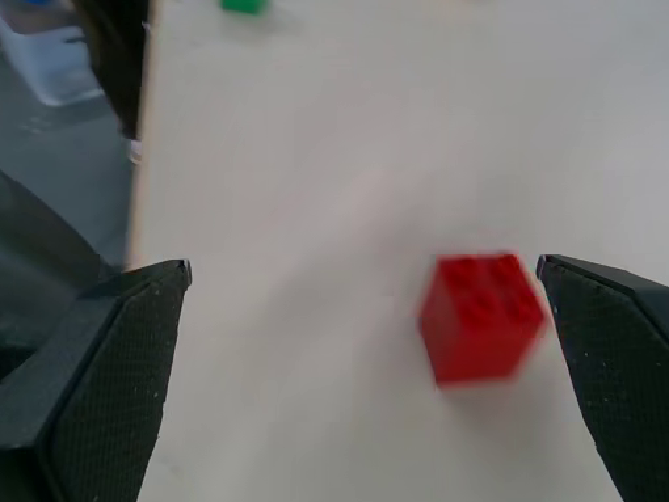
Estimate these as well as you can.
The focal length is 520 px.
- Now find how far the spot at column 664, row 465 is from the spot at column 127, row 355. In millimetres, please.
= 74
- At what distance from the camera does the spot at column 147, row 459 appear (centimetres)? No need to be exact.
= 8
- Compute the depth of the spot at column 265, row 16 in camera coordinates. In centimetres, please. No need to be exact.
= 38
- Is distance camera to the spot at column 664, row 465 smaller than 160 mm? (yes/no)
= Yes.
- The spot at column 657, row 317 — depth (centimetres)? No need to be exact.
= 7
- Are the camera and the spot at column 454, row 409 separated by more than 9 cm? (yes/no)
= Yes.
